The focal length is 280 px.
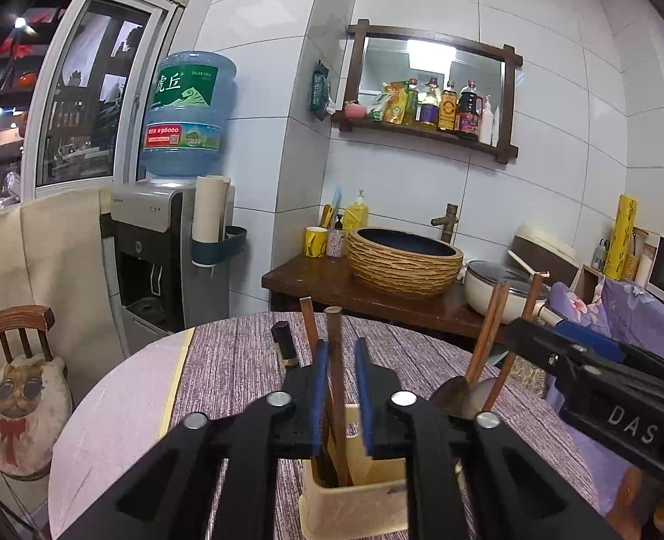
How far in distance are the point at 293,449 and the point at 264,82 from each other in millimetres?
907

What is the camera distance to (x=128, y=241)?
2.104ft

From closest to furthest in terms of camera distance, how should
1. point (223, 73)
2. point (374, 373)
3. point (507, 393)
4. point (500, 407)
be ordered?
1. point (374, 373)
2. point (500, 407)
3. point (507, 393)
4. point (223, 73)

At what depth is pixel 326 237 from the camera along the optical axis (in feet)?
3.368

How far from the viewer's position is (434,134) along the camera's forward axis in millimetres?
870

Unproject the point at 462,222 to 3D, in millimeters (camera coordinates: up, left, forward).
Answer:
(193, -520, 1003)

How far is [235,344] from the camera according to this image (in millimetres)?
453

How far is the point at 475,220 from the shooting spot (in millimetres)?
986

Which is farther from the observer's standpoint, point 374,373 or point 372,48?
point 372,48

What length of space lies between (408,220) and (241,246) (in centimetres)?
65.4

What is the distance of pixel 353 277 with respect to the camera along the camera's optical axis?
2.870ft

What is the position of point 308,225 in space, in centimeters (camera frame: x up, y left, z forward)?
(17.4, 9.3, 106.7)

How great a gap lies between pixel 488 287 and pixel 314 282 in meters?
0.488

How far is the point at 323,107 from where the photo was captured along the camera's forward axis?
0.781m

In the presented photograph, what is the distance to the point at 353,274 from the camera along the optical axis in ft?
2.822

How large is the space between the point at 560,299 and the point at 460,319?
32.2 cm

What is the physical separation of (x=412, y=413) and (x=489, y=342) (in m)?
0.165

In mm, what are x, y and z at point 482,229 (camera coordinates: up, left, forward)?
(168, -608, 985)

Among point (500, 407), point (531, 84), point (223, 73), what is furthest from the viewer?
point (531, 84)

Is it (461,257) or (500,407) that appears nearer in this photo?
(500,407)

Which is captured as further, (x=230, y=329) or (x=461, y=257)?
(x=461, y=257)

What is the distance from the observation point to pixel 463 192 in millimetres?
970

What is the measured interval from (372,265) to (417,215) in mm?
435
